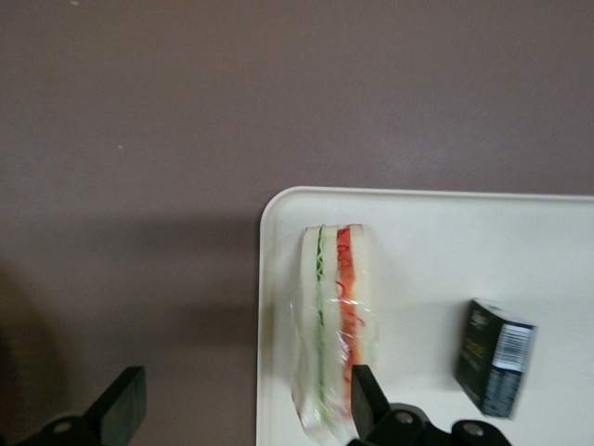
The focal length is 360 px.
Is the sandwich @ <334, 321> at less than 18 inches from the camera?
yep
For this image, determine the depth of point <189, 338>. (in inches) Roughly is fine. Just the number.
12
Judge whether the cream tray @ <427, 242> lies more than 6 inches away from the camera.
yep
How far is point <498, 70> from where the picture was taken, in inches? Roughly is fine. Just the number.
11
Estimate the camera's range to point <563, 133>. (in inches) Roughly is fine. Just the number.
11
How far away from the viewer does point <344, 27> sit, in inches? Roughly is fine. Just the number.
11
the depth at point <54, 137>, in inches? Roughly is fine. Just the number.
12
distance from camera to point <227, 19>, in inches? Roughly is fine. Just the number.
11
